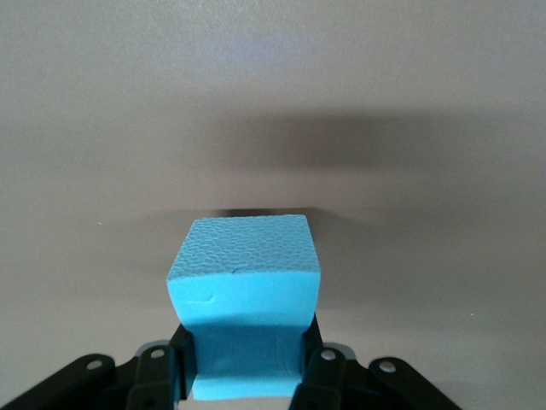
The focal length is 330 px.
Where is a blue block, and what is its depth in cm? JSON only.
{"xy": [243, 279], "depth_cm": 12.7}
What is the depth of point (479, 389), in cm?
24.8
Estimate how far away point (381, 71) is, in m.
0.172
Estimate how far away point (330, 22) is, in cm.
16.4
